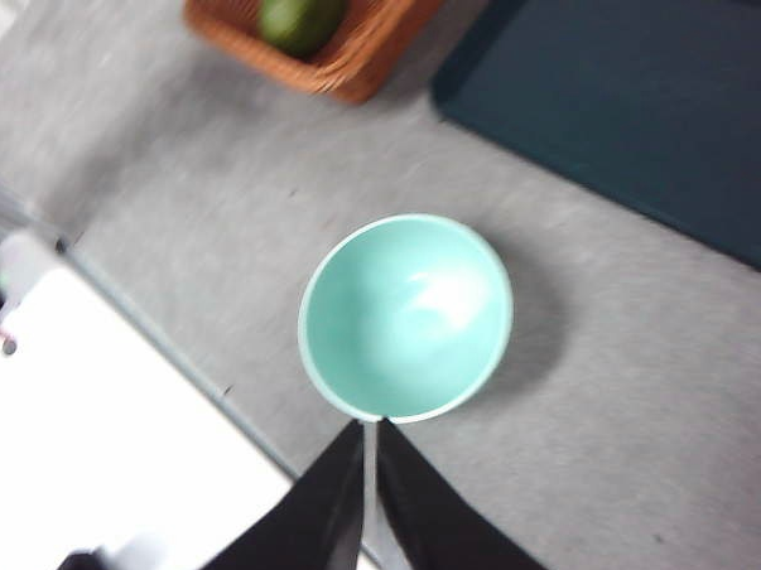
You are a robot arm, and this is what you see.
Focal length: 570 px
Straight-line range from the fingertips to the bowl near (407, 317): 0.24 m.
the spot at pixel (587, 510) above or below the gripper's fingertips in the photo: Below.
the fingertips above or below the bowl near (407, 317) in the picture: Below.
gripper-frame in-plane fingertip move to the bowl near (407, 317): Right 0.03 m and down 0.07 m.
